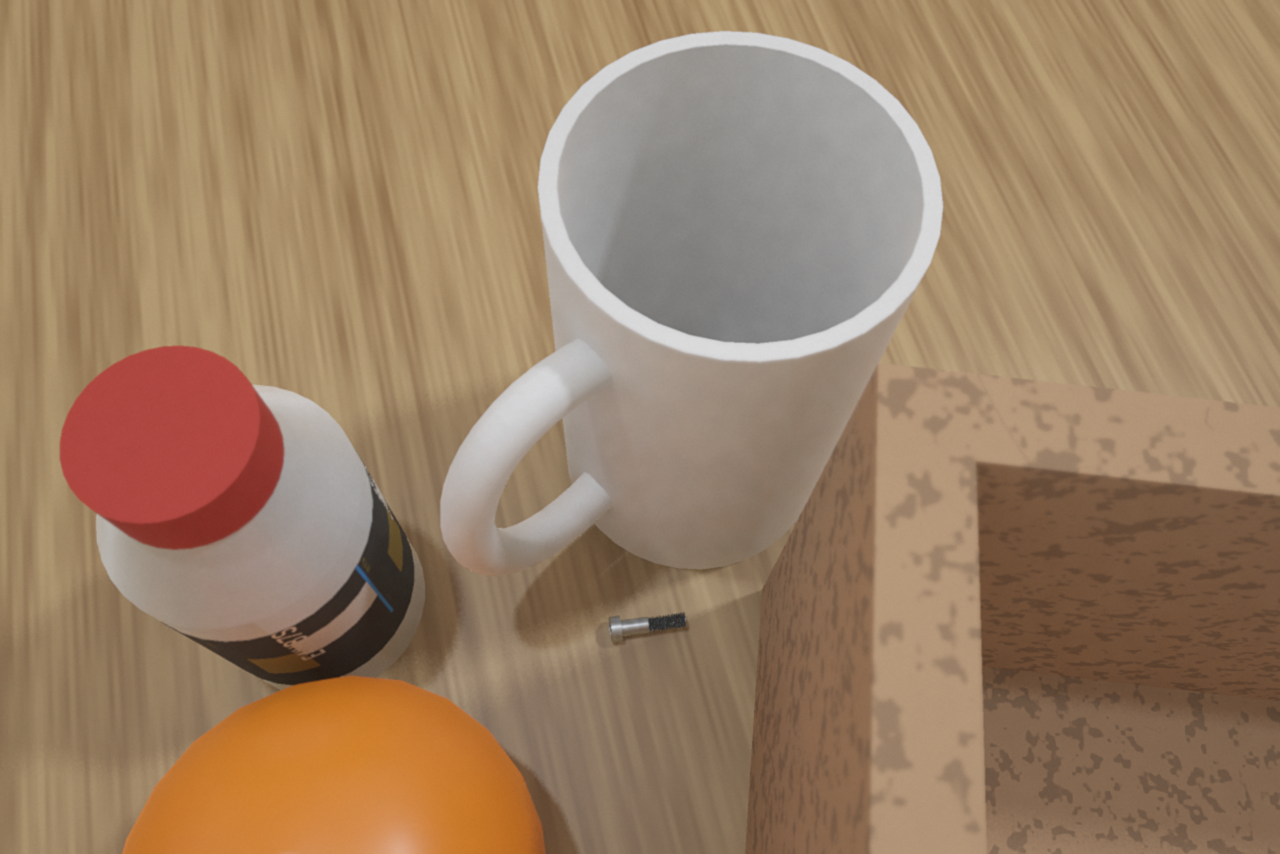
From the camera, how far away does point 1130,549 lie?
15.9 centimetres

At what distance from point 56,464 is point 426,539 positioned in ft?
0.323

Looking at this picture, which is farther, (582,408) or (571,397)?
(582,408)

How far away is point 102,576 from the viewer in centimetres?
24.7

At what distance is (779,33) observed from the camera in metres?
0.327

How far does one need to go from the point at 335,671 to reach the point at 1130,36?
31.1 cm

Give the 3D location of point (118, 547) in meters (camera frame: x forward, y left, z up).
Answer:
(0.168, 0.087, -0.020)

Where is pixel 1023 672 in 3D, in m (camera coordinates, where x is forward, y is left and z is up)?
(0.240, -0.092, -0.059)

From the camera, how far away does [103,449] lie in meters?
0.153

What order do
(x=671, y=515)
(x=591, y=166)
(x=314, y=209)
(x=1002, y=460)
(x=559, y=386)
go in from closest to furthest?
(x=1002, y=460)
(x=559, y=386)
(x=591, y=166)
(x=671, y=515)
(x=314, y=209)

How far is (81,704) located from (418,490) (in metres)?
0.091

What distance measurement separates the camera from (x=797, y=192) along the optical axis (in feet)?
0.679

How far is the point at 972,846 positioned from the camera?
115mm

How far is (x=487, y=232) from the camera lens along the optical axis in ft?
0.958

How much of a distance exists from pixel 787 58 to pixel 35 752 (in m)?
0.222

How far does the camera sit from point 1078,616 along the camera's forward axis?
19.5cm

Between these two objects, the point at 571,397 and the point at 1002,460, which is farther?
the point at 571,397
